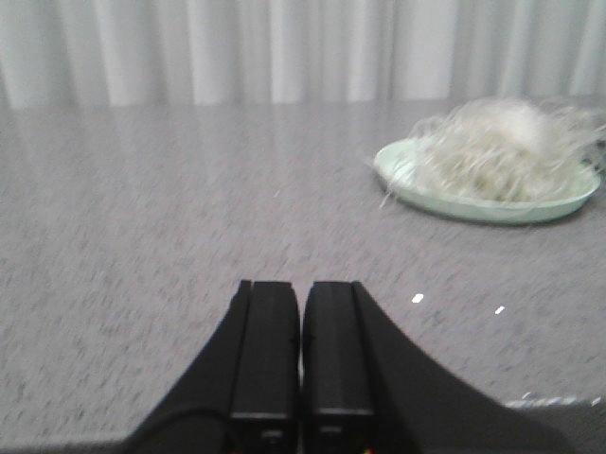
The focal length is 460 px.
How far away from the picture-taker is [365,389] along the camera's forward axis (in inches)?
3.16

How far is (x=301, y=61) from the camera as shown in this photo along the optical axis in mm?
760

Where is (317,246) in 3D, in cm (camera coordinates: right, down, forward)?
(1.0, 2.8, 32.5)

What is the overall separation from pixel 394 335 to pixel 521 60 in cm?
83.6

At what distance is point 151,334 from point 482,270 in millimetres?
201

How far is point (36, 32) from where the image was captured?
708 mm

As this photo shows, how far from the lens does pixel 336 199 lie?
0.40m

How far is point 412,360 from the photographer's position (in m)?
0.08

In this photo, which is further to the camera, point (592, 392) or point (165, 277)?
point (165, 277)

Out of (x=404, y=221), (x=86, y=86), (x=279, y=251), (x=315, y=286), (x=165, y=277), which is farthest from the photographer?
(x=86, y=86)

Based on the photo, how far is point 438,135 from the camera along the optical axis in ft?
1.25

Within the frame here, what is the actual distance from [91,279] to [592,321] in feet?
0.94

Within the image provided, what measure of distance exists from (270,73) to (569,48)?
515 millimetres

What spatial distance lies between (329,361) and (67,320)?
21.5 cm

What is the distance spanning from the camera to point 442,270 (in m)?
0.29

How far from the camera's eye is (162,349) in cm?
23.1

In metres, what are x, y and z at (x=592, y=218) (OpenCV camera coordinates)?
(0.223, 0.009, 0.362)

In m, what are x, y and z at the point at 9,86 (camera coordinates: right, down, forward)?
(-0.457, -0.186, 0.729)

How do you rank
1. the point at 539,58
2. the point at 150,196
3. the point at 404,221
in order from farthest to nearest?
the point at 539,58, the point at 150,196, the point at 404,221

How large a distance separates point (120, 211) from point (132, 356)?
182 mm

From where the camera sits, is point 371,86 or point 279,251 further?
point 371,86

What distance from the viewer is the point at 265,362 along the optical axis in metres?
0.08

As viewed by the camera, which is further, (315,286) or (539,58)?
(539,58)
